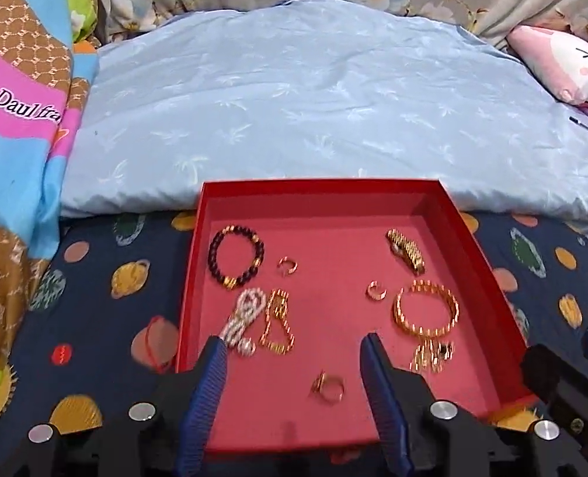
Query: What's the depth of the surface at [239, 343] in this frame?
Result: Its depth is about 25.7 centimetres.
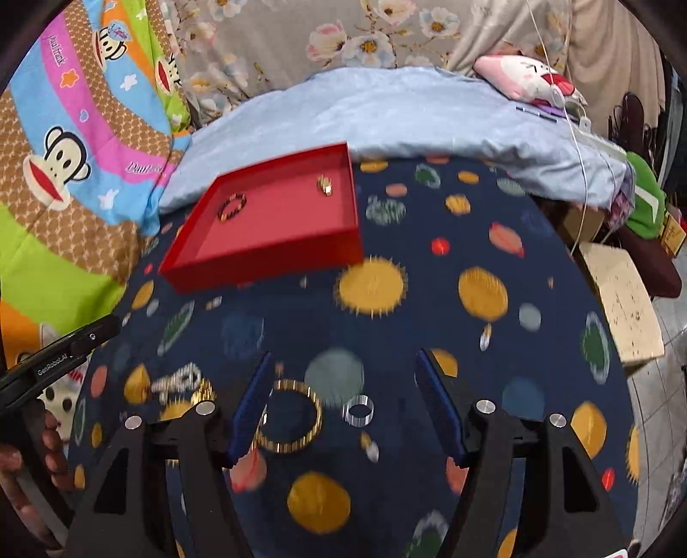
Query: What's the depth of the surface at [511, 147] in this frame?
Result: Its depth is about 36.8 centimetres.
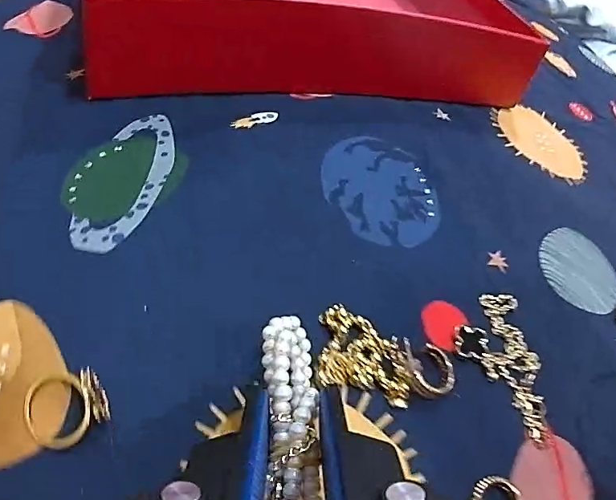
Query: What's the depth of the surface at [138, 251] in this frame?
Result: Its depth is about 15.1 centimetres.
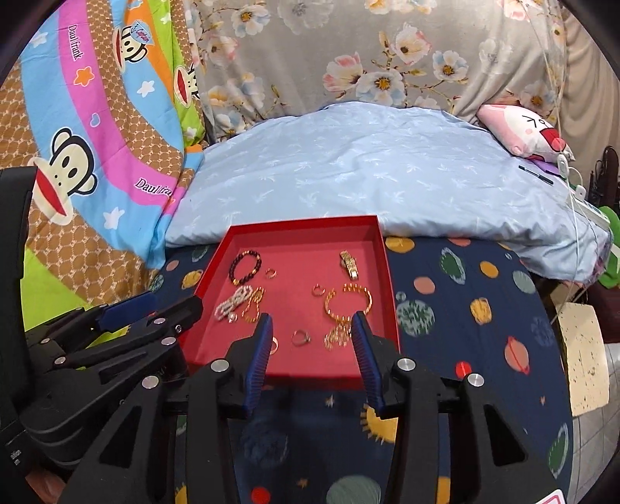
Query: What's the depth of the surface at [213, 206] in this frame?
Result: Its depth is about 46.4 centimetres.
